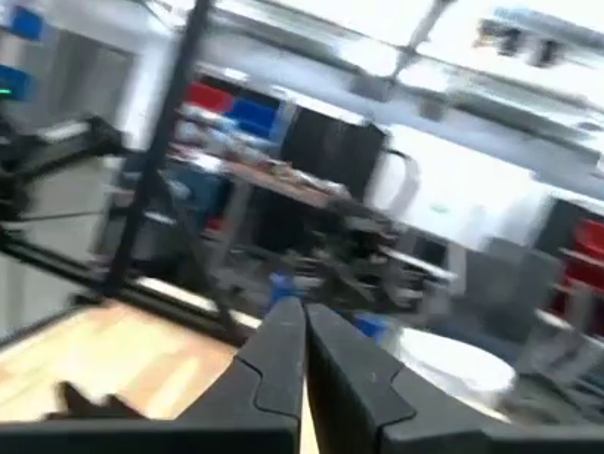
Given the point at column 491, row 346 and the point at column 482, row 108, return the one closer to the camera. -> I'd say the point at column 491, row 346.
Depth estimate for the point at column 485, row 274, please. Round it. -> Close to 317 cm.
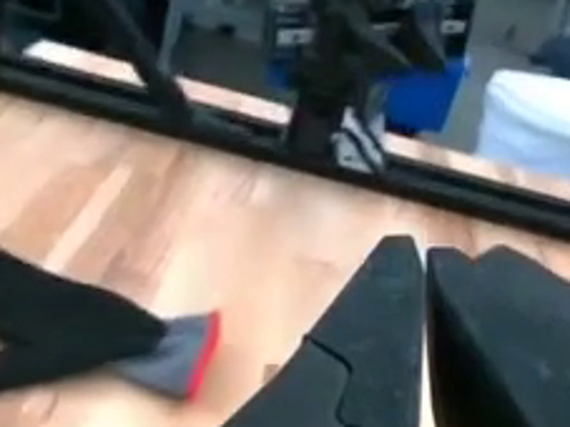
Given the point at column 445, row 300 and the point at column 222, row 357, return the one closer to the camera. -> I'd say the point at column 445, row 300.
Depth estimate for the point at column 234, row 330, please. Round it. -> Close to 61 cm.
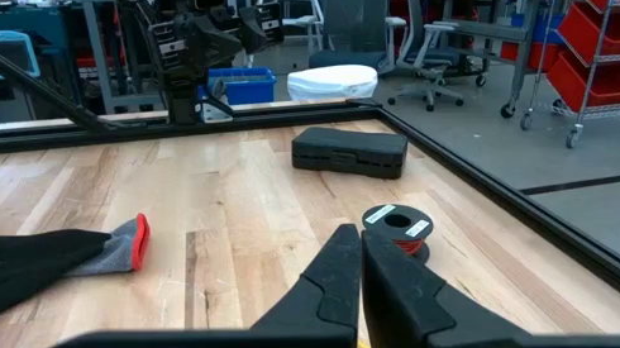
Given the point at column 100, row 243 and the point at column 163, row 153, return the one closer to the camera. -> I'd say the point at column 100, row 243.
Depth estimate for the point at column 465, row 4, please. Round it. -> Close to 378 cm.
